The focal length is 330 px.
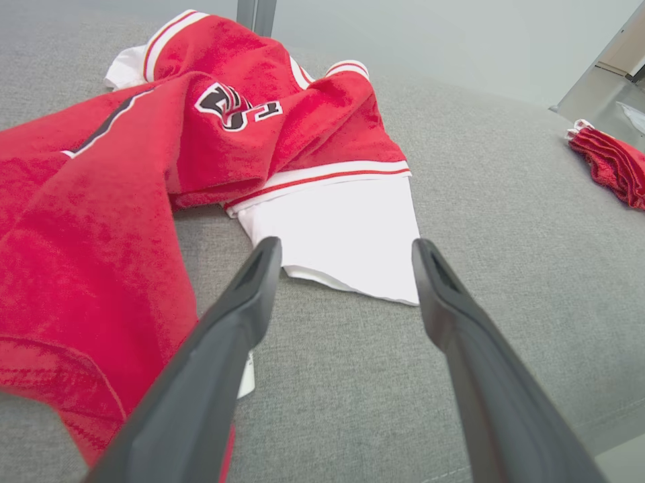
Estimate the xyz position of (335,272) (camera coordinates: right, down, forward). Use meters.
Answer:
(0.009, 0.019, 0.211)

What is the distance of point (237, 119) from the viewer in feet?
0.645

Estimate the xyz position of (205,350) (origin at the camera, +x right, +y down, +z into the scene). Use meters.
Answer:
(-0.025, 0.023, 0.071)

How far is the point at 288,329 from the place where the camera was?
0.192 meters

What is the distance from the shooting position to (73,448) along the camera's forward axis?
143 millimetres

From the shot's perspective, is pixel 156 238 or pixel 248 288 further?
pixel 156 238

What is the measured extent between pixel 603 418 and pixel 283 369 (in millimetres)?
248

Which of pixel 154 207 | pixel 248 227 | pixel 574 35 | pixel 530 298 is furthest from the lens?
pixel 574 35

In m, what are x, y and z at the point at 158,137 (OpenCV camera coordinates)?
(-0.079, -0.050, 0.158)

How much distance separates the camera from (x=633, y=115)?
2.203 m

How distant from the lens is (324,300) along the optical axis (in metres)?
0.207

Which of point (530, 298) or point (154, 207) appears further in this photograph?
point (530, 298)

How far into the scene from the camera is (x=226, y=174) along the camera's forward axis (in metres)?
0.191

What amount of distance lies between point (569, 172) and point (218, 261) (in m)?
0.458

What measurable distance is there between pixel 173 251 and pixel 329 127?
13.9 cm

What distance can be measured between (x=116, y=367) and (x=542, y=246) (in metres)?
0.339

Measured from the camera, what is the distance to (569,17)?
792 mm

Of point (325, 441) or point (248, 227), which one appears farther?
point (248, 227)

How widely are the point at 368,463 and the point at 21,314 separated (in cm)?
18.1

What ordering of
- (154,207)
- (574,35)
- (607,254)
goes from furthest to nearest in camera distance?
(574,35) → (607,254) → (154,207)

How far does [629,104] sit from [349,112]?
150.74 inches

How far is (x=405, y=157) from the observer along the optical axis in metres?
0.291

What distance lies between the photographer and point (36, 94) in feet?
0.777
